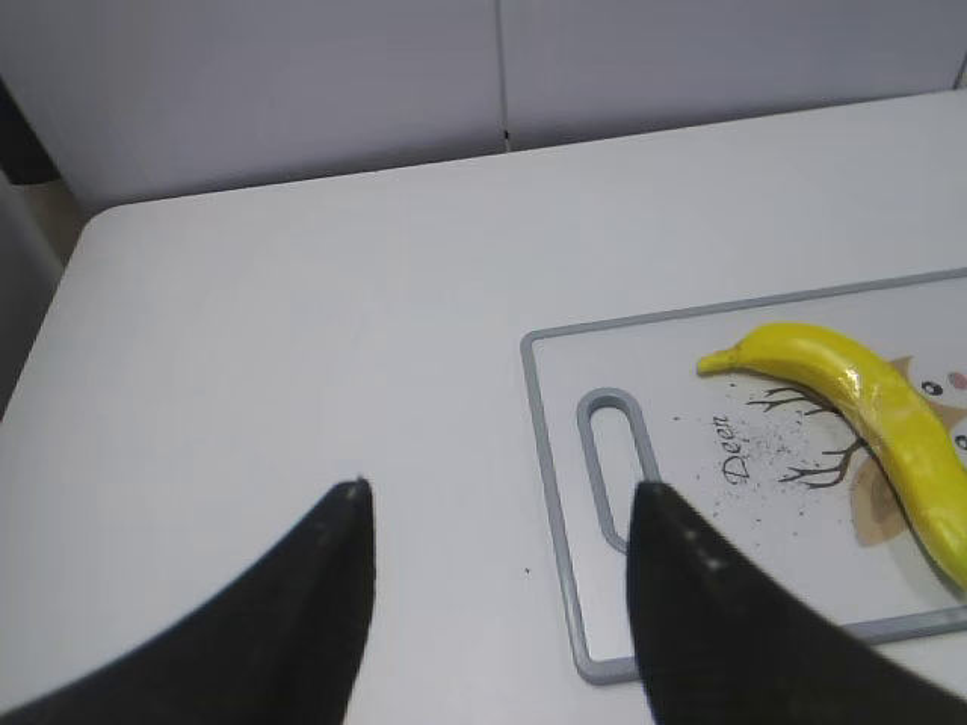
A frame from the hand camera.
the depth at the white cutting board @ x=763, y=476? 42.5 centimeters.
